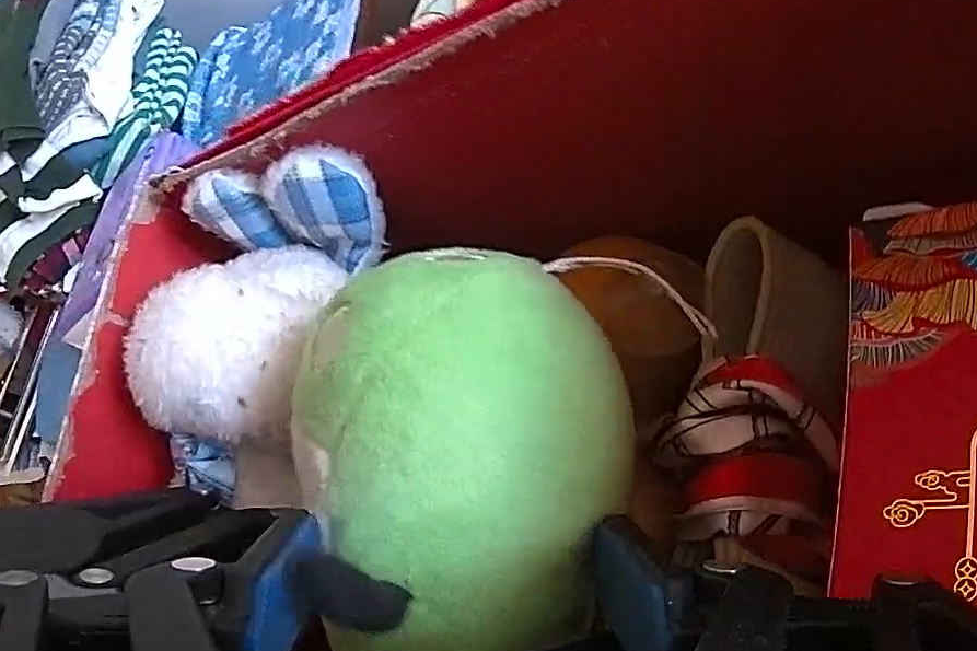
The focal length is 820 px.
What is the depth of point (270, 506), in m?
0.216
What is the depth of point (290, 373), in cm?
21.0
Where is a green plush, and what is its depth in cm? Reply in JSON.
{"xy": [463, 404], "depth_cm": 13.2}
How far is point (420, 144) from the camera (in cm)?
21.0
